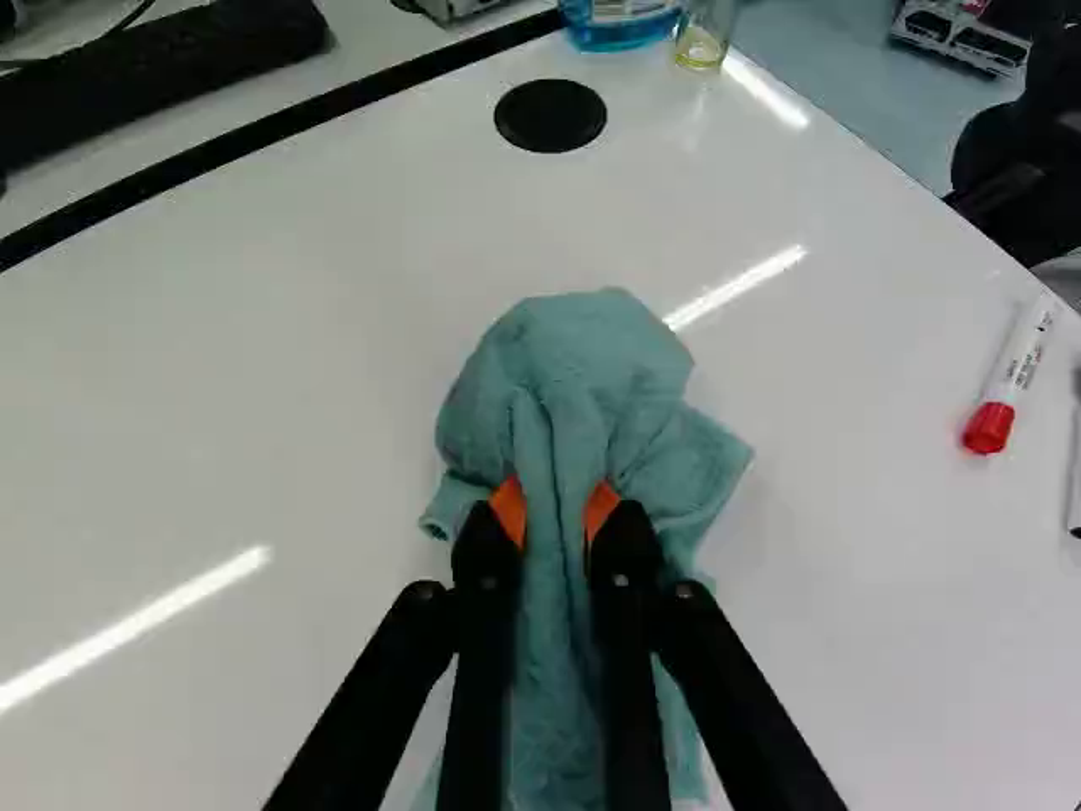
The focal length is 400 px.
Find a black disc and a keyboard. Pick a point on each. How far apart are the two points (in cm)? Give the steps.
Black disc: pixel (549, 114), depth ≈ 32.2 cm
Keyboard: pixel (122, 76), depth ≈ 30.2 cm
Offset in the image plane ≈ 34.5 cm
Depth offset = 32.2 − 30.2 = 2.0 cm
Total distance = √(offset in the image plane² + depth offset²) = √(34.5² + 2.0²) = 34.6 cm
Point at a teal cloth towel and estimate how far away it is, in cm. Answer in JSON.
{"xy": [564, 401], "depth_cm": 14.5}
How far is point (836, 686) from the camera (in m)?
0.181
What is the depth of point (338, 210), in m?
0.287
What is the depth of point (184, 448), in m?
0.222
